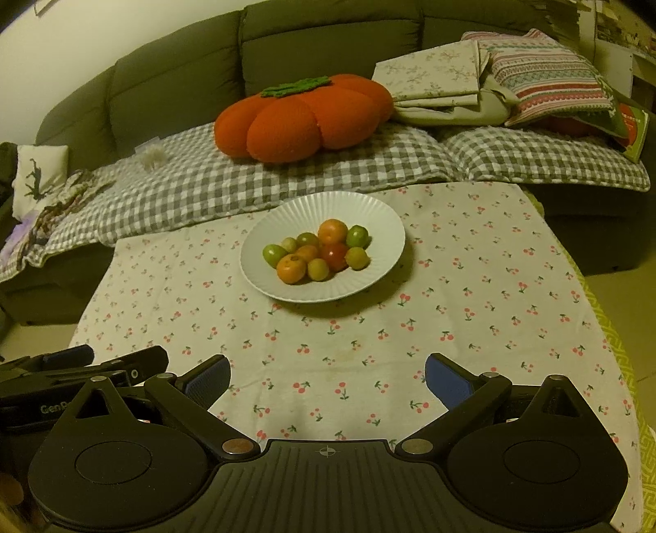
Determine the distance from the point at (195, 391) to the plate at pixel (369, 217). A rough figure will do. 14 inches
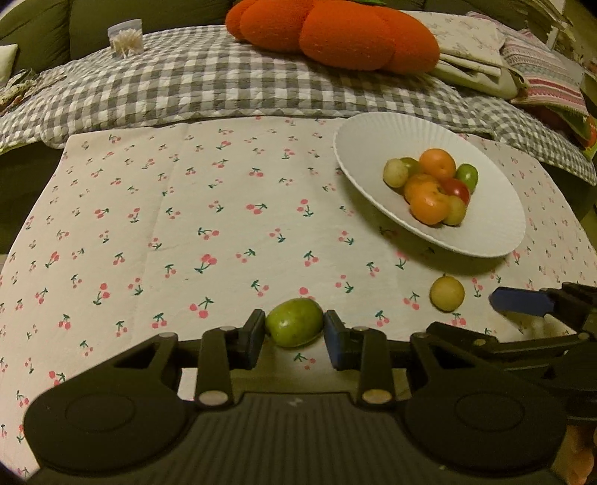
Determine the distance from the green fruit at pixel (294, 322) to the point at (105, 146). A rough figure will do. 13 inches
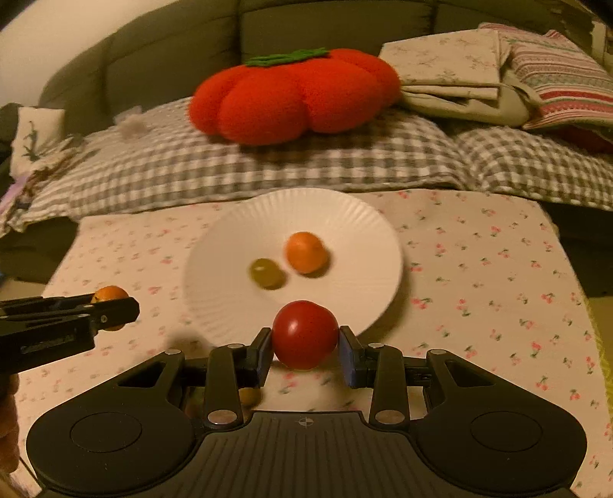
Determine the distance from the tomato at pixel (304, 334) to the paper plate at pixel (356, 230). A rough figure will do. 8 inches
